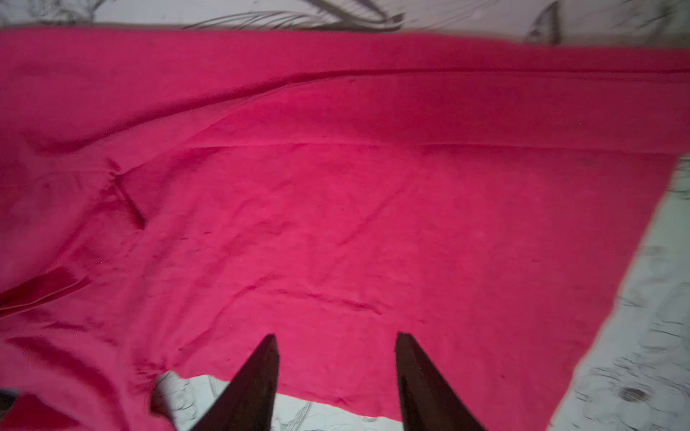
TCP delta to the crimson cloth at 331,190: left 0.3 inches, then up 0.5 inches, then forward 4.9 inches
